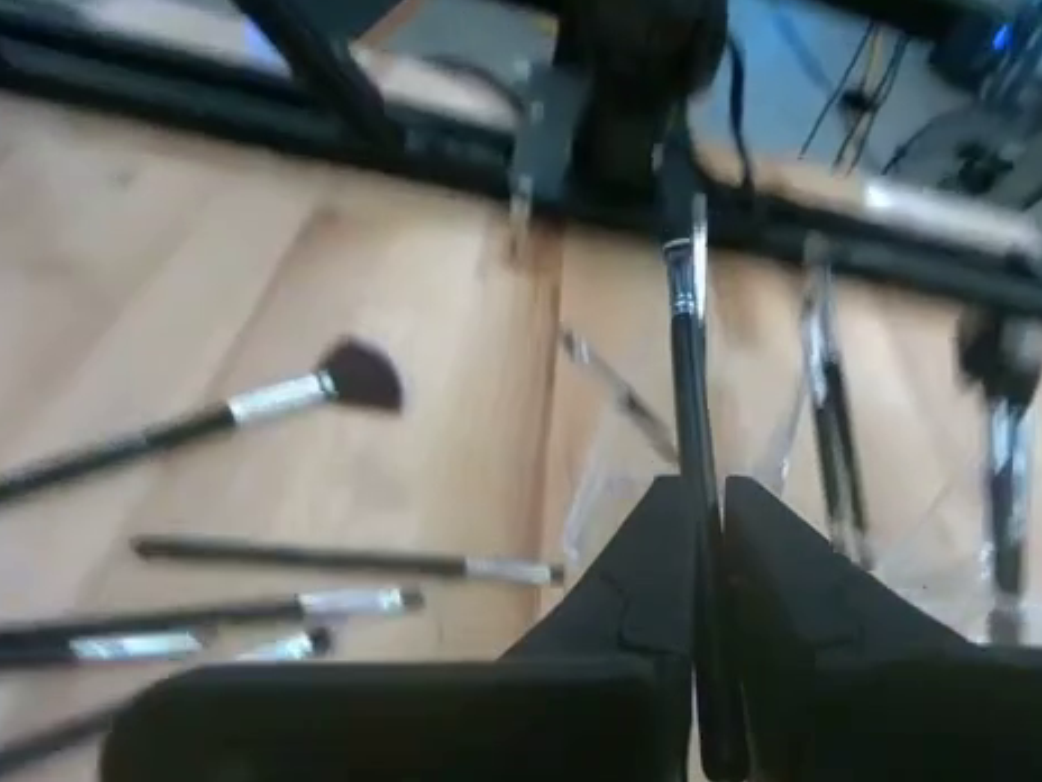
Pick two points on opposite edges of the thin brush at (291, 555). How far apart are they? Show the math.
Physical span ≈ 14.2 cm
Edges: (131, 544), (563, 574)
Span in the image = sqrt((563 - 131)^2 + (574 - 544)^2) = 433 px
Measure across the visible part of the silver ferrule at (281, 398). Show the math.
Physical span ≈ 3.9 cm
Edges: (232, 413), (333, 383)
Span in the image = sqrt((333 - 232)^2 + (413 - 383)^2) = 105 px
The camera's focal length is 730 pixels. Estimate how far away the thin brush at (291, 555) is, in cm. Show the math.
Distance = focal length * physical span / span in the image = 730 * 14.2 / 433 = 23.9 cm
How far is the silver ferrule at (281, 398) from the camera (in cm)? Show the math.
Distance = focal length * physical span / span in the image = 730 * 3.9 / 105 = 27.1 cm
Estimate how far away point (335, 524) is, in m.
0.259
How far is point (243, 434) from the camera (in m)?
0.276
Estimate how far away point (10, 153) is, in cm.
35.8
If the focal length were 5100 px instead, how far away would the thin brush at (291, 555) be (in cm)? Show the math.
Distance = focal length * physical span / span in the image = 5100 * 14.2 / 433 = 167.3 cm
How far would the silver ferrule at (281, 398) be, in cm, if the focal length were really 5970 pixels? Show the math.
Distance = focal length * physical span / span in the image = 5970 * 3.9 / 105 = 221.7 cm
